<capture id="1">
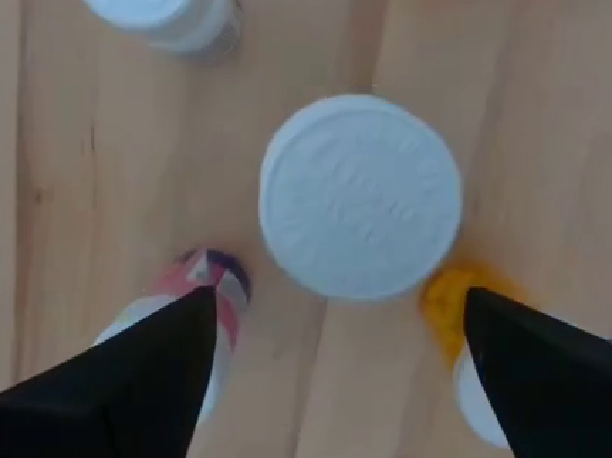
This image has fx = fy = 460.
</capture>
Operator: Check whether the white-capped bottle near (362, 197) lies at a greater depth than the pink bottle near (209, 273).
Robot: No
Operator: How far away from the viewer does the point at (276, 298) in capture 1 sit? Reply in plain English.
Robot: 20.7 centimetres or so.
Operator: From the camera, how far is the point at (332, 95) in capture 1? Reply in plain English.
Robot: Estimated at 18.7 centimetres.
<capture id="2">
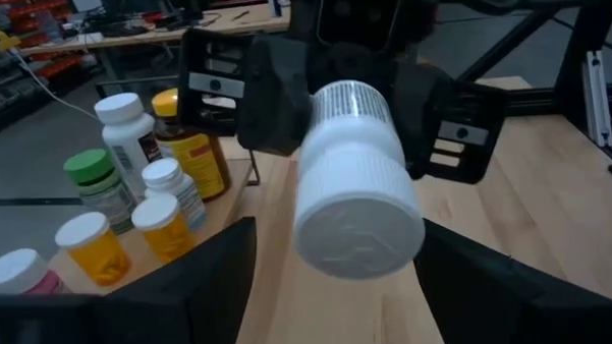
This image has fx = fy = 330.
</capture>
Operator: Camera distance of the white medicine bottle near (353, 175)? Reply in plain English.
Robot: Estimated at 8.0 centimetres.
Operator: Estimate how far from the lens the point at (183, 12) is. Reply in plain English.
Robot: The camera is 250.5 centimetres from the point at (183, 12).
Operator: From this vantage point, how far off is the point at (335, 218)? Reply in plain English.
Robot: I'd say 7.8 centimetres.
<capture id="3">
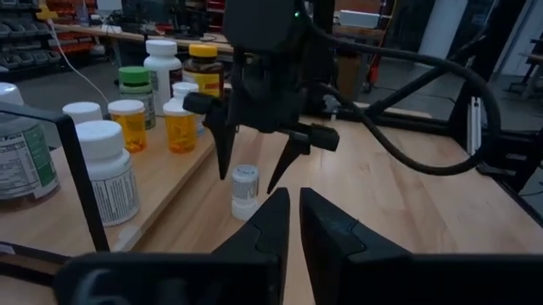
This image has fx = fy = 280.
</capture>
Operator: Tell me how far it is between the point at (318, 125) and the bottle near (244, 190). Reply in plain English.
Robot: It's about 11.8 centimetres.
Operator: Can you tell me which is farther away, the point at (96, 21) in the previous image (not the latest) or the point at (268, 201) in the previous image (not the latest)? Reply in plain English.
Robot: The point at (96, 21) in the previous image (not the latest) lies farther out.
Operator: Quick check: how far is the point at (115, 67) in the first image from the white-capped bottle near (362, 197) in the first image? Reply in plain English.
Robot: Looks like 13.3 centimetres.
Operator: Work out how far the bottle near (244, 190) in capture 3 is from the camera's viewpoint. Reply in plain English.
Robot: Estimated at 33.7 centimetres.
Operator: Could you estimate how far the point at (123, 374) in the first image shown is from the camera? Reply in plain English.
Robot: It's 6.4 centimetres away.
